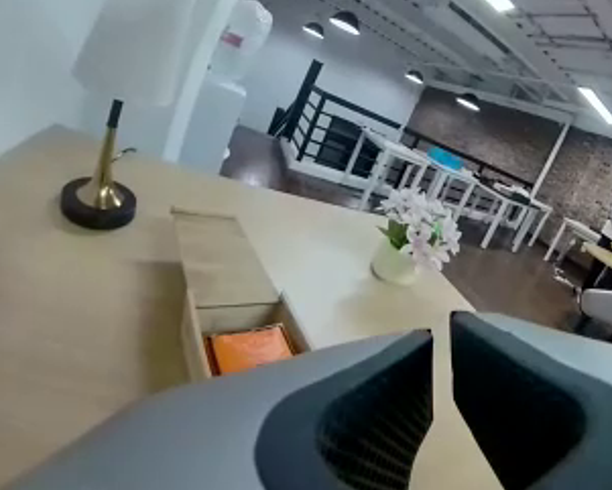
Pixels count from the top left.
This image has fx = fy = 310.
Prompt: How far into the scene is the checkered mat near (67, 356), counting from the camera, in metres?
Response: Not in frame.

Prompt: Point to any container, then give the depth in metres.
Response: (208, 257), 0.44 meters

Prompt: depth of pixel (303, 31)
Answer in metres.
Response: 4.14 meters.

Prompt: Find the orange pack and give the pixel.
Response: (249, 346)

